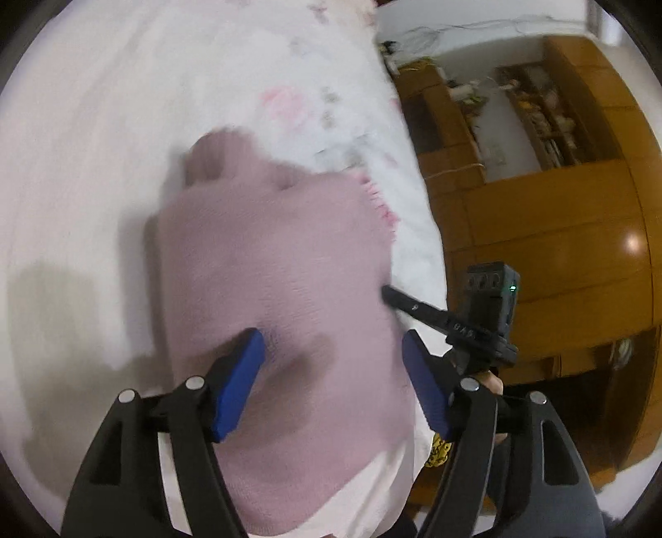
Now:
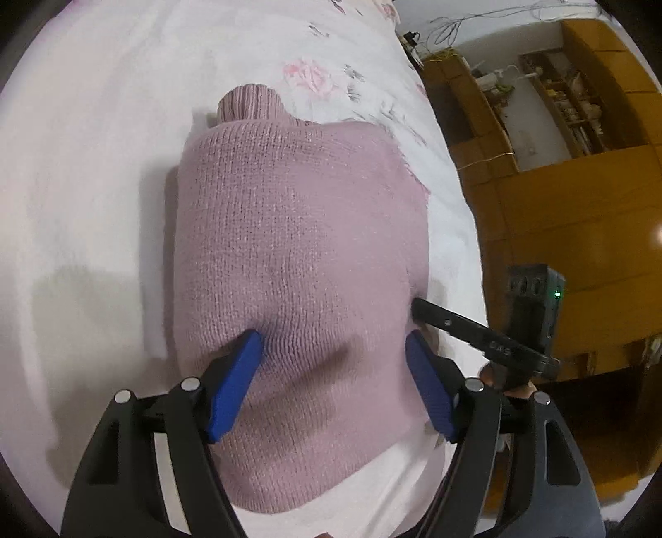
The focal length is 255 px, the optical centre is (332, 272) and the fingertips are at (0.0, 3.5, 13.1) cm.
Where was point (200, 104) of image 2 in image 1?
[176, 142]
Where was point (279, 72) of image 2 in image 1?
[257, 99]
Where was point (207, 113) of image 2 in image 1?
[183, 153]
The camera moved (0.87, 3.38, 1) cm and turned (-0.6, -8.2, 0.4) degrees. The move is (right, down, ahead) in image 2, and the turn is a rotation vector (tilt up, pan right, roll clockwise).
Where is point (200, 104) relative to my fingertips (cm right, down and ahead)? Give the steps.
Match in image 1: (176, 142)
Lens distortion: too large to triangulate
Depth by eye: about 14.0 cm
Right of the camera: about -9.8 cm
Down from the camera: about -12.5 cm
From the fingertips = (right, down, depth) - fingertips = (-9.8, -12.5, 14.0) - (0.0, 3.5, 13.1) = (-9.8, -16.0, 0.9) cm
If I closed now, would that point be between the fingertips? no
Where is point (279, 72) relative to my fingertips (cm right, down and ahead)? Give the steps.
Match in image 1: (257, 99)
Lens distortion: too large to triangulate
Depth by eye: about 20.0 cm
Right of the camera: about -5.5 cm
Down from the camera: about -20.8 cm
From the fingertips = (right, down, depth) - fingertips = (-5.5, -20.8, 20.0) - (0.0, 3.5, 13.1) = (-5.5, -24.3, 6.9) cm
If I closed now, would that point be between the fingertips? no
